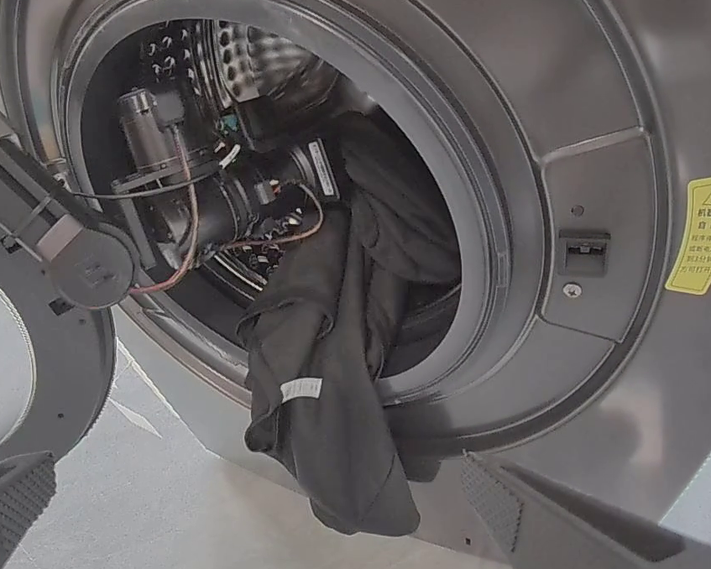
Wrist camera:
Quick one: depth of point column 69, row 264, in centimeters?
about 22 centimeters
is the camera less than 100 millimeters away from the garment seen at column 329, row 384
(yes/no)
no
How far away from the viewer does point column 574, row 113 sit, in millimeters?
about 146 millimeters
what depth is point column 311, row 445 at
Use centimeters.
about 32 centimeters
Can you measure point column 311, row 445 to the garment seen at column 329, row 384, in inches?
about 2 inches
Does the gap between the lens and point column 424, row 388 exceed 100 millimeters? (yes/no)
yes
